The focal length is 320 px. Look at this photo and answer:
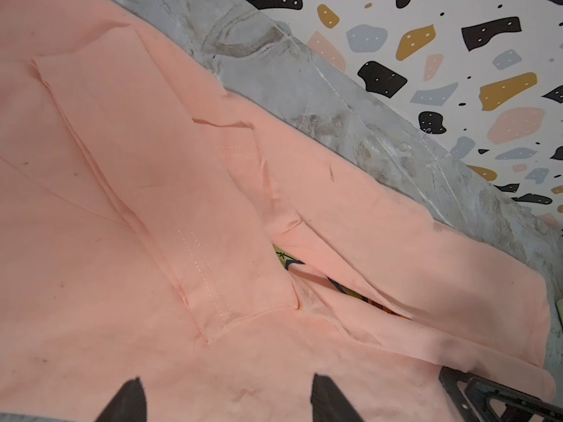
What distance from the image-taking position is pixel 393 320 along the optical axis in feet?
1.01

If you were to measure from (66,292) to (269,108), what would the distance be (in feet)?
0.67

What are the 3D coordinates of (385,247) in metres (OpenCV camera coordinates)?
(0.096, 0.033, 0.329)

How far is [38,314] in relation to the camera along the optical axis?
14.9 centimetres

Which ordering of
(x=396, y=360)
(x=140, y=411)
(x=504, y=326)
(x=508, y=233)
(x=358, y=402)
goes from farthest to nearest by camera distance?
(x=508, y=233), (x=504, y=326), (x=396, y=360), (x=358, y=402), (x=140, y=411)

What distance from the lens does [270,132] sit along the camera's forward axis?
263 millimetres

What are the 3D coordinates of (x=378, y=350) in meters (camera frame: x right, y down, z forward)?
(0.081, 0.114, 0.297)

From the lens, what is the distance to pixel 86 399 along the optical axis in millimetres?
155

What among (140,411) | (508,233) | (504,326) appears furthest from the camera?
(508,233)

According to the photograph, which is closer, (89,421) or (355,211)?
(89,421)

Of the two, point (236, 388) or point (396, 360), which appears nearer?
point (236, 388)

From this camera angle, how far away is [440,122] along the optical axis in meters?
0.44

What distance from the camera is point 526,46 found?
34.6cm

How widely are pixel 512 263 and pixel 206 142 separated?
45.6 cm

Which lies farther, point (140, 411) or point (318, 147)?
point (318, 147)

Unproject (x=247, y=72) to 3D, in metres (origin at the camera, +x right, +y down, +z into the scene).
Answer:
(-0.032, -0.110, 0.274)

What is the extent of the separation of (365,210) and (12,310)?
0.28m

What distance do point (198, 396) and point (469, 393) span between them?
0.699ft

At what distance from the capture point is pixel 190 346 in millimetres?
197

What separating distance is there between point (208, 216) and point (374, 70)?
0.28 meters

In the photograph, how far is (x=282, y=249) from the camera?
25.6cm

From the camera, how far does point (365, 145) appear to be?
350 millimetres

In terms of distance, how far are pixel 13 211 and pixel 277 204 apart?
16.5 cm
